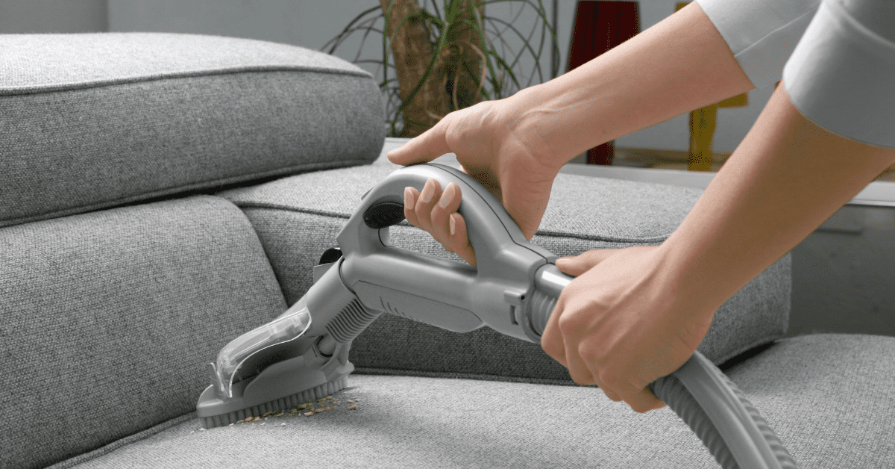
### What's the depth to the vacuum handle? Reply in plain English.
Looks like 0.843 m.

